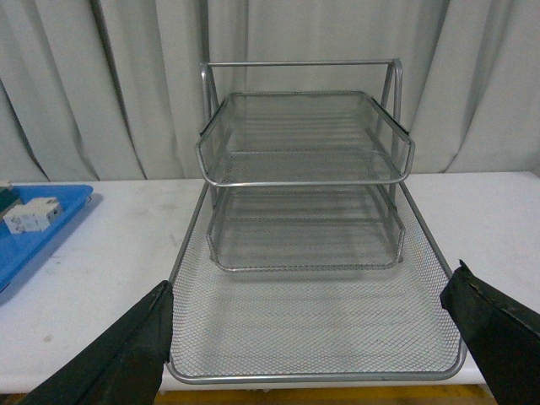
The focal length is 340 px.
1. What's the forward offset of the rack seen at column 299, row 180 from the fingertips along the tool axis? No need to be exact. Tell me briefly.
Around 11 inches forward.
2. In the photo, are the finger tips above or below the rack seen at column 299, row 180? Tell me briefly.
In the photo, the finger tips are below the rack seen at column 299, row 180.
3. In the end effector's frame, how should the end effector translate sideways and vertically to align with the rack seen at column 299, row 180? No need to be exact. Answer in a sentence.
Move the gripper 1 inch right and 4 inches down.
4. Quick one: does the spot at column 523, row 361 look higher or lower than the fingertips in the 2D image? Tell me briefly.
The spot at column 523, row 361 is lower in the 2D image.
